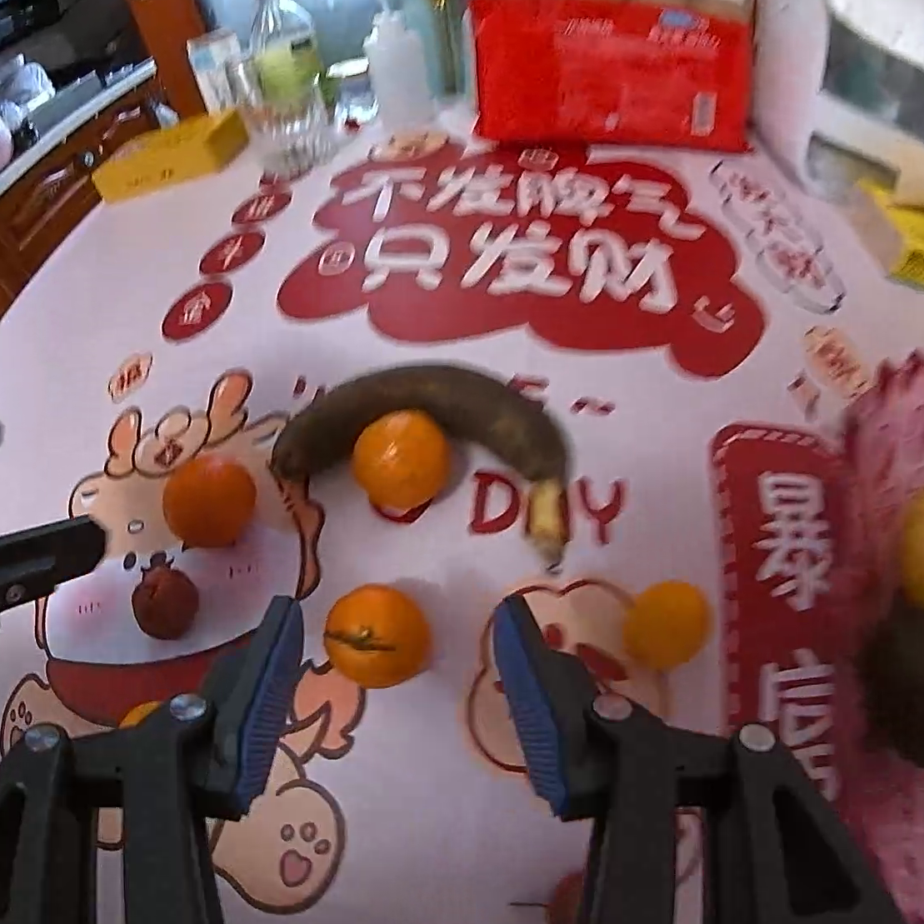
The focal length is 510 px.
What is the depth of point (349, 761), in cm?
17.8
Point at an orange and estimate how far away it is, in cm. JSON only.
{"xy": [375, 637], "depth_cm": 17.1}
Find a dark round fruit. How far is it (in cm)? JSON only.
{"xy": [167, 600], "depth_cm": 19.9}
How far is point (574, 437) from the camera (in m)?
0.233
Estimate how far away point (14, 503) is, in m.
0.278
